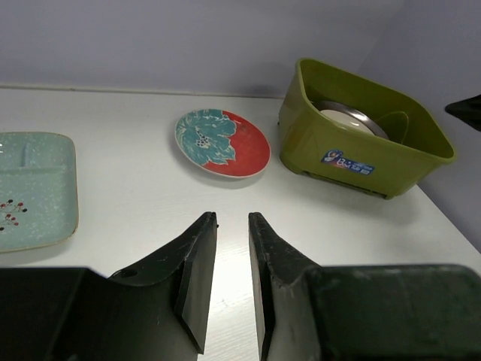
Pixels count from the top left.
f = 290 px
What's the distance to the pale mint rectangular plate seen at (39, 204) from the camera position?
roughly 419 millimeters

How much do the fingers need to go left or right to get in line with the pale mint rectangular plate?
left by 286 millimeters

